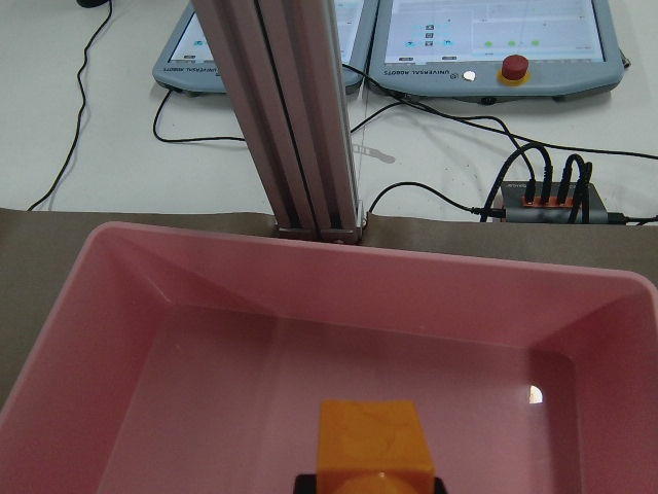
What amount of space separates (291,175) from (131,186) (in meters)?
0.362

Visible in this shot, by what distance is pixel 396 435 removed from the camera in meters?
0.136

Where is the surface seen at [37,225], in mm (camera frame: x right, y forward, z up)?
(-274, 443, 18)

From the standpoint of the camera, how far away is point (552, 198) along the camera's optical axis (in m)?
0.475

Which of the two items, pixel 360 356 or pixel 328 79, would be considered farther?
pixel 360 356

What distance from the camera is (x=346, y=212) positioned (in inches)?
13.69

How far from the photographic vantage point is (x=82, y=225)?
43.7cm

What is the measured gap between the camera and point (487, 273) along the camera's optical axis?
0.855 ft

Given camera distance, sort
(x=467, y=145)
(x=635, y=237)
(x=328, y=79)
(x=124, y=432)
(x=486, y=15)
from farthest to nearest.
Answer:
(x=486, y=15) > (x=467, y=145) > (x=635, y=237) > (x=124, y=432) > (x=328, y=79)

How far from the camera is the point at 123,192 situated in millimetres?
594

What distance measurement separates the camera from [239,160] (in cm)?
59.9

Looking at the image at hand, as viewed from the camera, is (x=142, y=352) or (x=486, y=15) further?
(x=486, y=15)

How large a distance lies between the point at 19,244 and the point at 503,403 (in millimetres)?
430

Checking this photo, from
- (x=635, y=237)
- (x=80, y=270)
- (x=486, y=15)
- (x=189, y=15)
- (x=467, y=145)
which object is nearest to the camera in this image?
(x=80, y=270)

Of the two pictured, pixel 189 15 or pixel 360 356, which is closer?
pixel 360 356

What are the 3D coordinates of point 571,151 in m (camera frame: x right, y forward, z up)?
(0.273, 0.539, 0.106)

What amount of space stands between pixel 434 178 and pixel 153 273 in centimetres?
33.5

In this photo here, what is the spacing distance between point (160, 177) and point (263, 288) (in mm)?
340

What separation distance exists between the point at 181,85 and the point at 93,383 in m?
0.460

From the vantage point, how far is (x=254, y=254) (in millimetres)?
291

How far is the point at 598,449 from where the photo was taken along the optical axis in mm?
268

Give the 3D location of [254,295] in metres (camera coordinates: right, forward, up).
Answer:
(-0.054, 0.340, -0.036)

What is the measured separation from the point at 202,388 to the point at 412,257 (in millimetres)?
183
